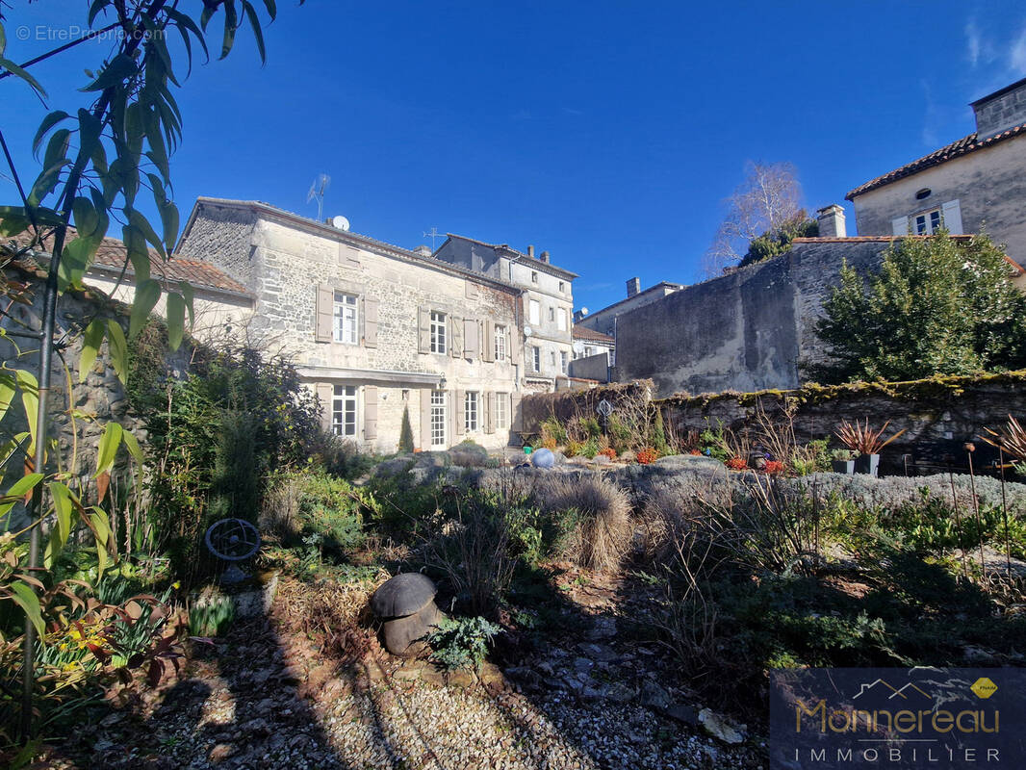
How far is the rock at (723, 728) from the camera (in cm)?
205.3
